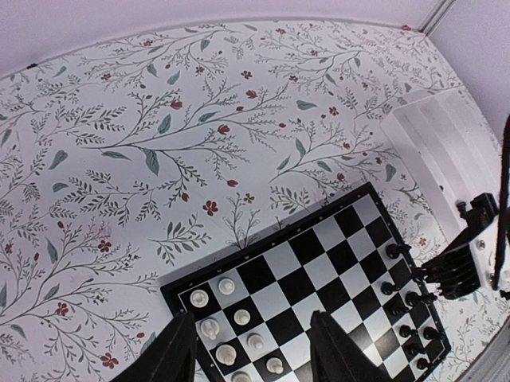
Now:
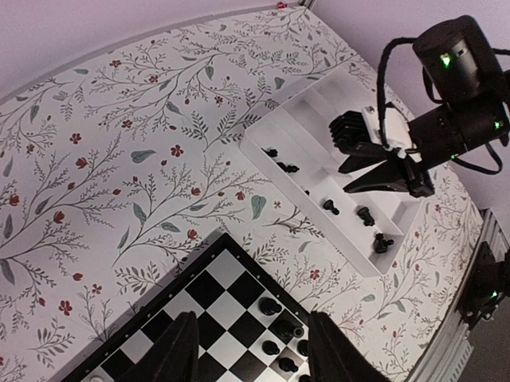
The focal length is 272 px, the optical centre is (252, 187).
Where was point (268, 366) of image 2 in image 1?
[381, 306]
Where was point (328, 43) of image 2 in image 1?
[442, 69]
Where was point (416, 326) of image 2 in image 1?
[482, 322]
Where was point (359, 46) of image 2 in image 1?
[465, 79]
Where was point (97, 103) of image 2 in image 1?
[267, 55]
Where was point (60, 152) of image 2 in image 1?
[231, 80]
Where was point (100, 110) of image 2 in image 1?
[270, 61]
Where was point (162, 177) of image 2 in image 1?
[321, 126]
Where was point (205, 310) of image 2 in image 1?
[345, 239]
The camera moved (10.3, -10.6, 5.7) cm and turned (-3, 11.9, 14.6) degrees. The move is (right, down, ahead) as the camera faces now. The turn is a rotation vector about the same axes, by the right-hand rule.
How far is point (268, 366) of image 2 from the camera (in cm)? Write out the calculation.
Same point in image 1: (381, 306)
Lens distortion: too large to triangulate
Estimated depth ≈ 25.3 cm
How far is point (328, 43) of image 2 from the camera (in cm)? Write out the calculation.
Same point in image 1: (442, 69)
Lens distortion: too large to triangulate
Estimated depth ≈ 53.9 cm
